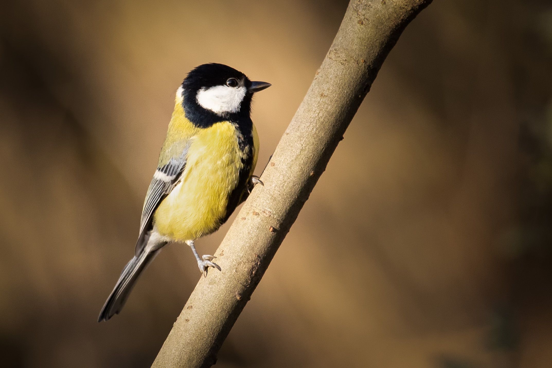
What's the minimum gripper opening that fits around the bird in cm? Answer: About 4.4 cm.
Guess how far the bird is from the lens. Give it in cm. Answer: About 24.5 cm.
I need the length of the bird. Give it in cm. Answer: About 12.7 cm.
